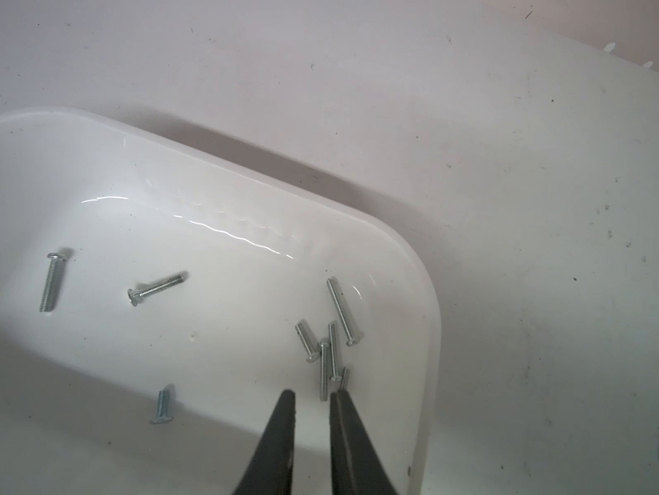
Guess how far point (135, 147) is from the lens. 15.6 cm
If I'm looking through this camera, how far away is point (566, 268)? 25.3 cm
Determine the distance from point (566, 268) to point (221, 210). 28.8 cm
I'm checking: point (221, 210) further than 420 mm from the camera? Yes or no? no
